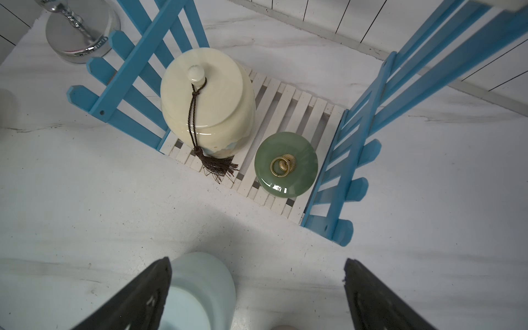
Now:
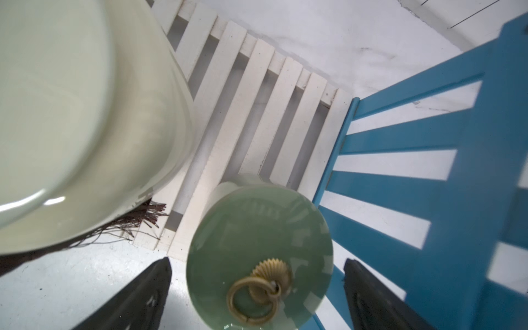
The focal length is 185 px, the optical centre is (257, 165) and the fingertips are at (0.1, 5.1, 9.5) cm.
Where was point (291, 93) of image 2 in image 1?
[305, 109]
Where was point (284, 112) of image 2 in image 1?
[301, 119]
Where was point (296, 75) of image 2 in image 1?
[308, 100]
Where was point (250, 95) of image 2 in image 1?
[282, 111]
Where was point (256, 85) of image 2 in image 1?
[285, 107]
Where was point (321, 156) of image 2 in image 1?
[325, 142]
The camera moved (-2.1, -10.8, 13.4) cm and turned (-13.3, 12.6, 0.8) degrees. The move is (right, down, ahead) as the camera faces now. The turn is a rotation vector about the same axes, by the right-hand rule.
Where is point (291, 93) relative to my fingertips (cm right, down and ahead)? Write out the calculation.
Same point in image 1: (305, 109)
Lens distortion: small
Without the rotation = (305, 109) rotated by (13.3, -12.6, -0.8) degrees = (265, 60)
Parallax in y = 60 - 93 = -33 px
Pixels from centre = 60 - 165 = -105 px
Depth = (focal length · move down - pixels from centre · move ahead) / parallax = (185 · (-10.8) - (-105) · 13.4) / (-33) = (-1998 - (-1407)) / (-33) = -591 / (-33) = 17.9 cm
Right of the camera ≈ 3.3 cm
Down from the camera ≈ -6.5 cm
Offset = (right, down, depth) - fingertips = (3.3, -6.5, 17.9) - (0.1, 5.1, 9.5) = (3.2, -11.6, 8.4) cm
Between the fingers? no
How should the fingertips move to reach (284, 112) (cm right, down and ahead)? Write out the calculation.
Same point in image 1: (301, 119)
Lens distortion: small
Without the rotation = (301, 119) rotated by (13.3, -12.6, -0.8) degrees = (260, 71)
Parallax in y = 71 - 112 = -41 px
Pixels from centre = 71 - 165 = -94 px
Depth = (focal length · move down - pixels from centre · move ahead) / parallax = (185 · (-10.8) - (-94) · 13.4) / (-41) = (-1998 - (-1259.6)) / (-41) = -738.4 / (-41) = 18.0 cm
Right of the camera ≈ 2.6 cm
Down from the camera ≈ -4.9 cm
Offset = (right, down, depth) - fingertips = (2.6, -4.9, 18.0) - (0.1, 5.1, 9.5) = (2.5, -10.0, 8.5) cm
Between the fingers? no
